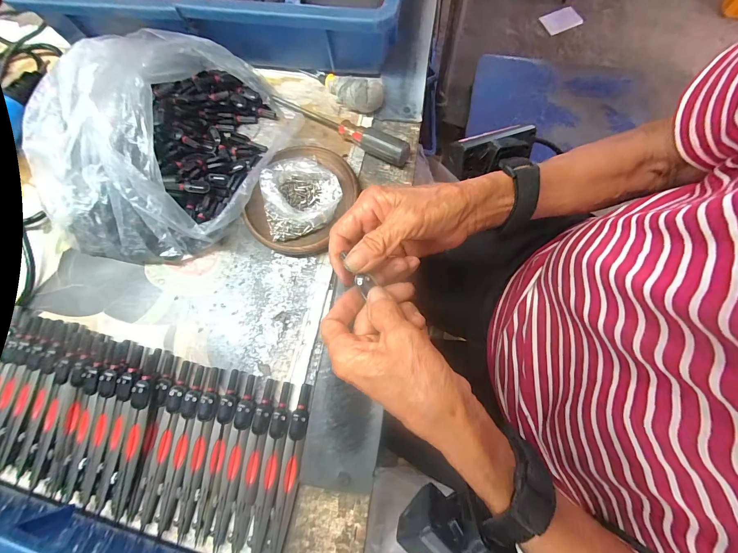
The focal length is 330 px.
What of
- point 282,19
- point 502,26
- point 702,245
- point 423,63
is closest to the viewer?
point 702,245

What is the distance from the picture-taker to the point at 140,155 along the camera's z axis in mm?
275

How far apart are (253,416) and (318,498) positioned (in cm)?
8.4

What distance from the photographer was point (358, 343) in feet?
0.66

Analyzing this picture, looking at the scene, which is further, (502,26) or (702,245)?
(502,26)

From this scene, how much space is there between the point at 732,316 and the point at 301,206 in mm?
309

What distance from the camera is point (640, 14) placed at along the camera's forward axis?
3.655ft

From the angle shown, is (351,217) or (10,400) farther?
(10,400)

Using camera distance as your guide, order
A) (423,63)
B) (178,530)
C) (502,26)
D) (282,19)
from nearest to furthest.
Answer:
(178,530)
(282,19)
(423,63)
(502,26)

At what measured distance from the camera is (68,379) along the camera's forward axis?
27.9cm

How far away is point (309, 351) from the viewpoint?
0.29m

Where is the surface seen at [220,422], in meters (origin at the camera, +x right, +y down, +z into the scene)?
(-0.125, 0.123, 0.274)

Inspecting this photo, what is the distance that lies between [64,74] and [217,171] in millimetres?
146

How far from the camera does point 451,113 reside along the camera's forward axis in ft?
3.28

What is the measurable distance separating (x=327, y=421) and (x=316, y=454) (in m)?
0.03

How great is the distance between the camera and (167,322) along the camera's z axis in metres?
0.31

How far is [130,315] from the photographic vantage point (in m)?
0.32

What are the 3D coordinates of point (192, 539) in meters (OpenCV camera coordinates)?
(-0.140, 0.209, 0.259)

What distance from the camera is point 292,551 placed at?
0.25 metres

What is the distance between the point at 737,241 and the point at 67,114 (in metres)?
0.50

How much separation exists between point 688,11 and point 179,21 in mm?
1602

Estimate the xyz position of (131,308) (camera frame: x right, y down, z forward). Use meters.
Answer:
(-0.232, 0.031, 0.318)

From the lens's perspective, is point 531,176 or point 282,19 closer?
point 531,176
